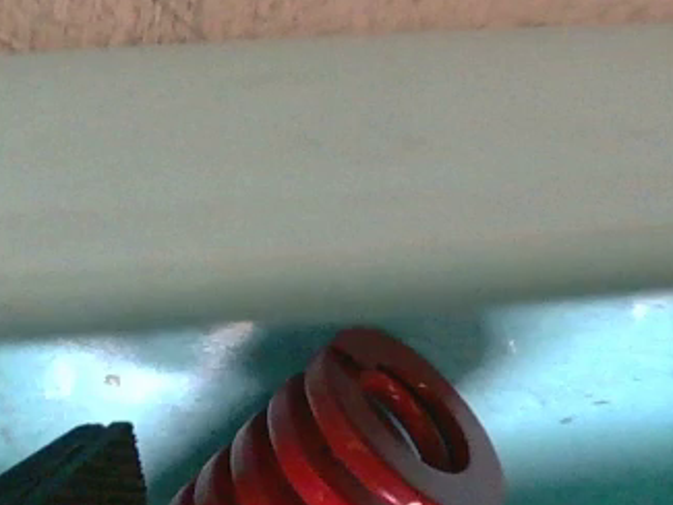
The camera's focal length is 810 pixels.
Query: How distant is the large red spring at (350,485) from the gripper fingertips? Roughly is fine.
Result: 1 cm
